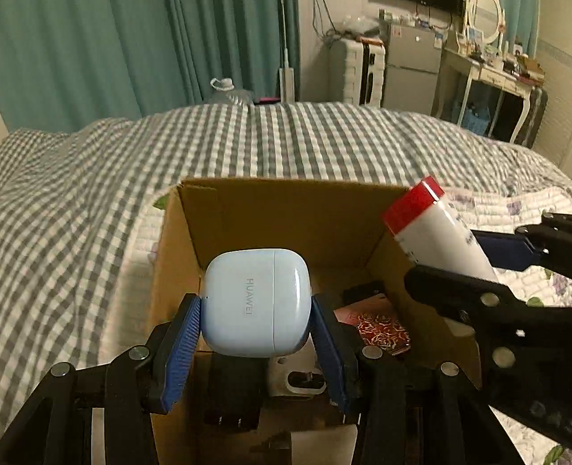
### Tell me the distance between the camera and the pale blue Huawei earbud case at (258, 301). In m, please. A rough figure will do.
0.11

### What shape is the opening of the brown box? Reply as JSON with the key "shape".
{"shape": "rectangular"}

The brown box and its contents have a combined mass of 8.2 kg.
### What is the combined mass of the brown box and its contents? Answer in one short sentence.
The brown box and its contents have a combined mass of 8.2 kg.

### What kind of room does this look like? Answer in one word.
Bedroom

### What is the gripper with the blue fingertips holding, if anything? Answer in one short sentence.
It is holding a pale, rounded case marked HUAWEI.

